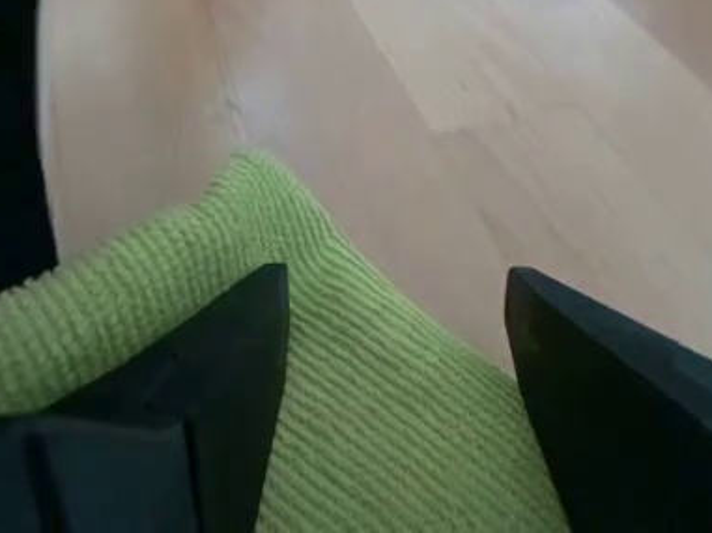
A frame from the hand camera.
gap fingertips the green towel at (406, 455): 2.6 cm
